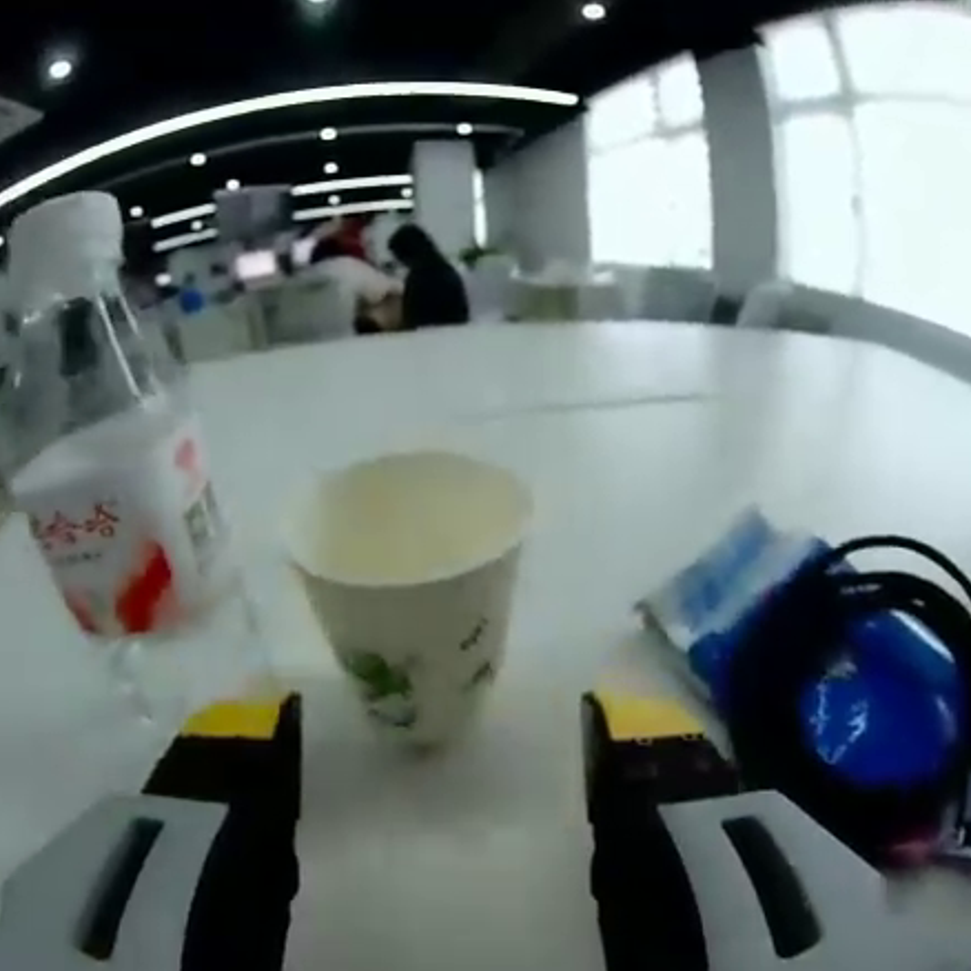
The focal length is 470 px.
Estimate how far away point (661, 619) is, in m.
0.164
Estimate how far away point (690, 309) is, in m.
2.120
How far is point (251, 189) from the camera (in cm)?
244.8
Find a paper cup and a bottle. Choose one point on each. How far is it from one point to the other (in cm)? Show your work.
Paper cup: pixel (406, 542), depth ≈ 14.2 cm
Bottle: pixel (111, 482), depth ≈ 9.0 cm
Offset across the image ≈ 6.8 cm
Depth offset = 14.2 − 9.0 = 5.2 cm
Distance = √(offset across the image² + depth offset²) = √(6.8² + 5.2²) = 8.6 cm
